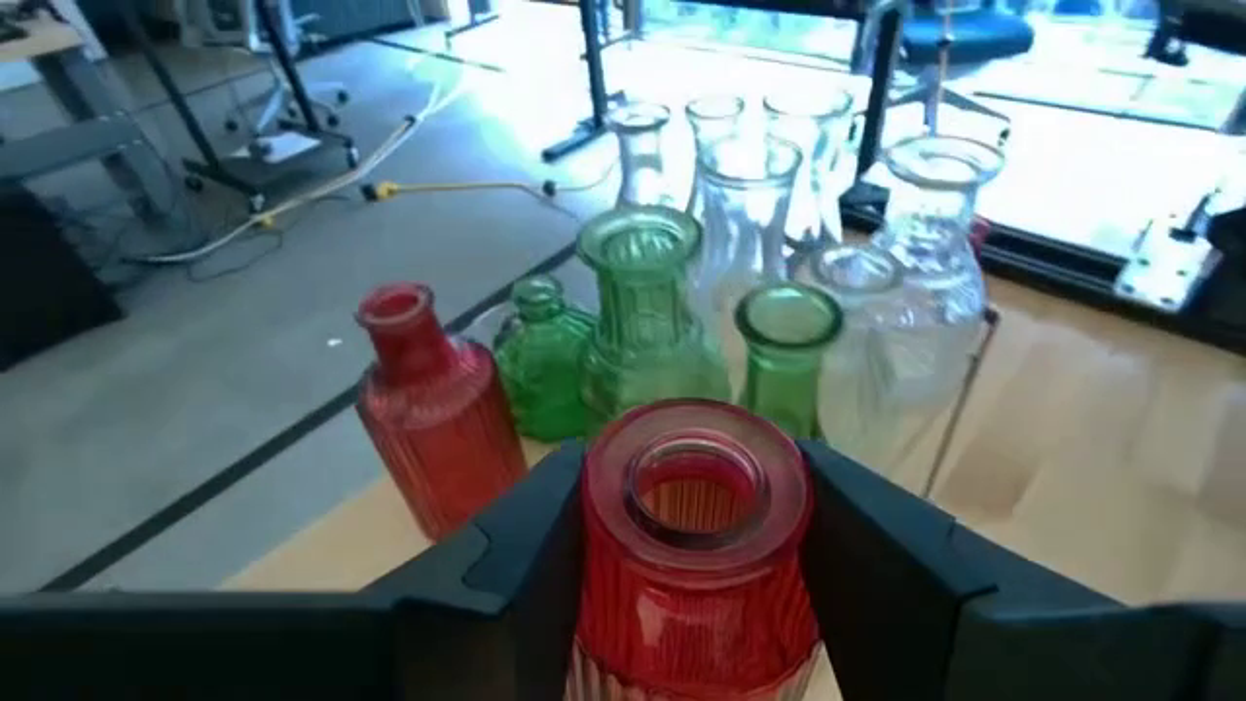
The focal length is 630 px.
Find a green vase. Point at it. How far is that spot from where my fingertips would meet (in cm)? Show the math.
Where the fingertips would meet: pixel (687, 467), depth: about 11.0 cm
Green vase: pixel (548, 332), depth: about 32.1 cm
Ahead = object depth - fingertip depth = 32.1 - 11.0 = 21.1 cm
Right of the fingertips: about -5.1 cm
Down from the fingertips: about -3.2 cm
Straight-line distance = sqrt(ahead^2 + right^2 + down^2) = sqrt(21.1^2 + (-5.1)^2 + (-3.2)^2) = 21.9 cm
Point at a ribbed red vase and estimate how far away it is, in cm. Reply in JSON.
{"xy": [697, 626], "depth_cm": 8.6}
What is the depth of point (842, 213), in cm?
74.4
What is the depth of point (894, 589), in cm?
7.0
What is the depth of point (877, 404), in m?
0.286
